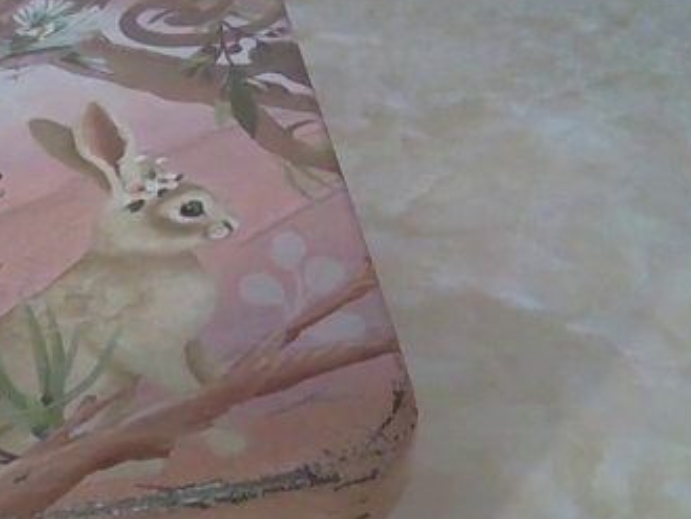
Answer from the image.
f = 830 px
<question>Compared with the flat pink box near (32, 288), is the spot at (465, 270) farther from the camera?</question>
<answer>yes</answer>
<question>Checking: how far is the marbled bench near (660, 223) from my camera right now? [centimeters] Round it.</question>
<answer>28 cm</answer>
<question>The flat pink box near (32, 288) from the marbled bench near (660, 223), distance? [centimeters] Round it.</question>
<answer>22 cm</answer>
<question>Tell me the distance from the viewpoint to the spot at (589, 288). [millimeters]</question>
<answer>256 mm</answer>
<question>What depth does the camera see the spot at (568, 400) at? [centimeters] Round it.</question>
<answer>22 cm</answer>
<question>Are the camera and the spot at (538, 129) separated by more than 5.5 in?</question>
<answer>yes</answer>
